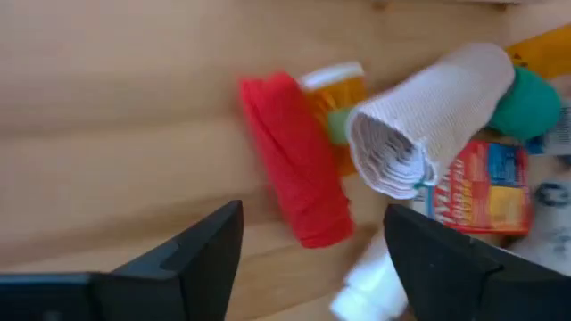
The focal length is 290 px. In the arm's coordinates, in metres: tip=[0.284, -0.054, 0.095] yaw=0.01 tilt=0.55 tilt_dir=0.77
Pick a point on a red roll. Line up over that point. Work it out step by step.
Red roll: pixel (294, 160)
Where the gripper would land: (247, 194)
Error right in the picture: about 0.019 m
Error up in the picture: about 0.022 m
Picture right, in the arm's axes = (cos(yaw), sin(yaw)) = (cos(0.01), sin(0.01)) = (1.000, 0.010)
Picture up, in the arm's axes = (-sin(yaw), cos(yaw)) = (-0.010, 1.000)
Move = error right * picture right + error up * picture up = 0.019 * (1.000, 0.010) + 0.022 * (-0.010, 1.000) = (0.019, 0.022) m
Goal = tip + move = (0.284, -0.054) + (0.019, 0.022) = (0.303, -0.032) m
Distance to move = sqrt(0.019^2 + 0.022^2) = 0.029 m
Lined up already (within 0.02 m)? 0.029 >= 0.02, so no
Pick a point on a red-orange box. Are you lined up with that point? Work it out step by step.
Red-orange box: pixel (486, 186)
Where the gripper would land: (247, 194)
Error right in the picture: about 0.196 m
Error up in the picture: about 0.001 m
Picture right, in the arm's axes = (cos(yaw), sin(yaw)) = (cos(0.01), sin(0.01)) = (1.000, 0.010)
Picture up, in the arm's axes = (-sin(yaw), cos(yaw)) = (-0.010, 1.000)
Move = error right * picture right + error up * picture up = 0.196 * (1.000, 0.010) + 0.001 * (-0.010, 1.000) = (0.196, 0.003) m
Goal = tip + move = (0.284, -0.054) + (0.196, 0.003) = (0.480, -0.051) m
Distance to move = sqrt(0.196^2 + 0.003^2) = 0.196 m
Lined up (within 0.02 m)? 0.196 >= 0.02, so no
